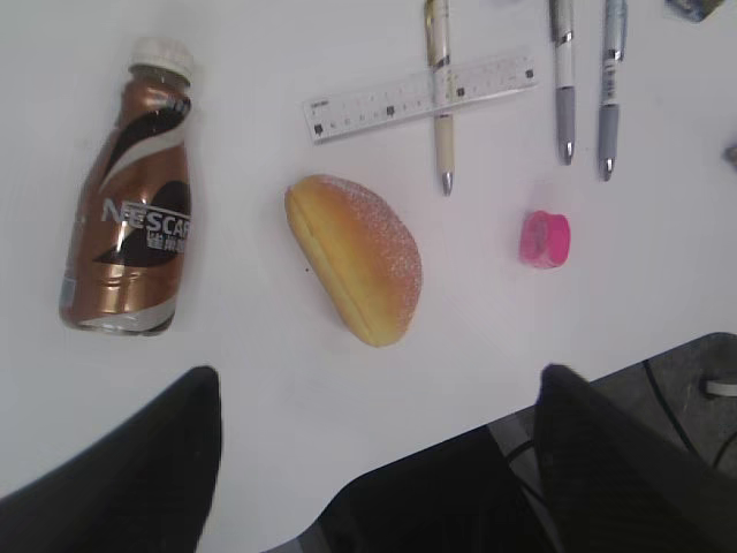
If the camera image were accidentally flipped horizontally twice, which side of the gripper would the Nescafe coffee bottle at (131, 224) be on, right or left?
Left.

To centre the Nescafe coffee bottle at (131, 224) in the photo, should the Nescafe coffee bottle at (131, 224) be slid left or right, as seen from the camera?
Right.

